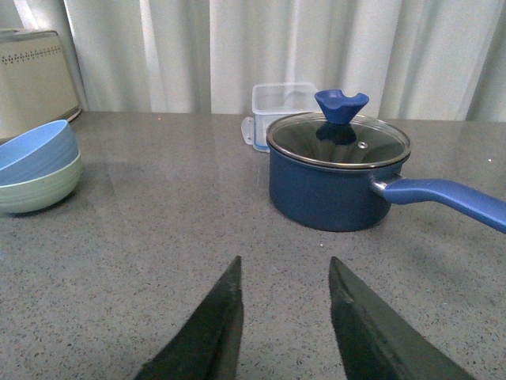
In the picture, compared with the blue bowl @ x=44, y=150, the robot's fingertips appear lower.
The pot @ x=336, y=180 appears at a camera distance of 32.1 cm.
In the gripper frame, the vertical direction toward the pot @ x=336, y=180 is down.
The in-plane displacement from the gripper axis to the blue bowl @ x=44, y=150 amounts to 24.6 cm to the left and 6.4 cm down.
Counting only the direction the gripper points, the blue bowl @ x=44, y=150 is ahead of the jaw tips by 25.5 cm.
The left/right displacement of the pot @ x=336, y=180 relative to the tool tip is 7.6 cm to the right.
